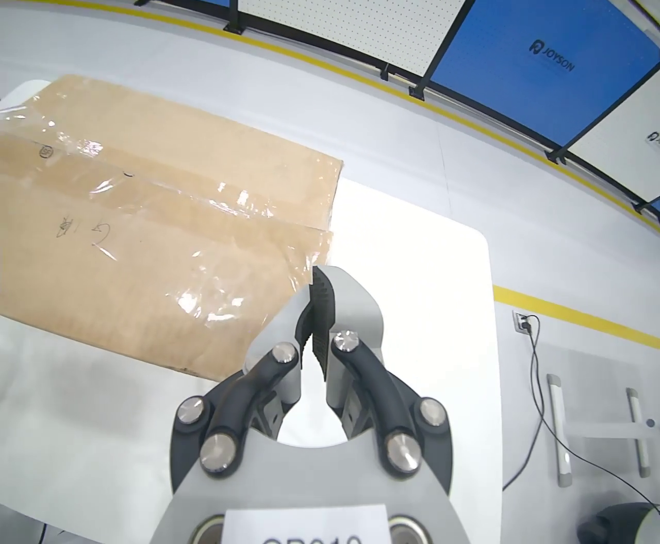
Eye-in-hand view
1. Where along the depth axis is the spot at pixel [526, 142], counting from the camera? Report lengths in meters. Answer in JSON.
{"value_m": 2.208}
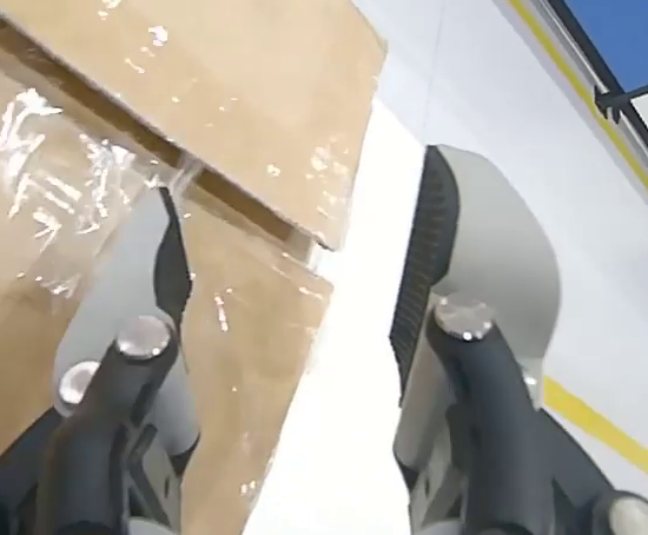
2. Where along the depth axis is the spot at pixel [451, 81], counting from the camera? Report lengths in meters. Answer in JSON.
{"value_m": 1.822}
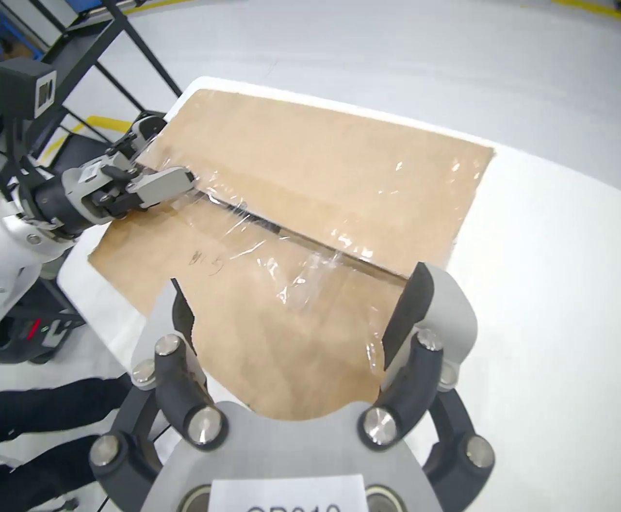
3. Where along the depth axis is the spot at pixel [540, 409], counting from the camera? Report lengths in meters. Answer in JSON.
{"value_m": 0.232}
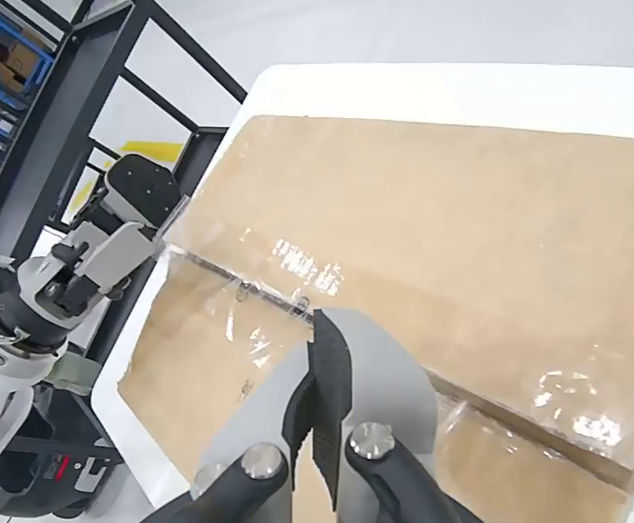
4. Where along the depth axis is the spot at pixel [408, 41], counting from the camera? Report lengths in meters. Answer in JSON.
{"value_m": 1.541}
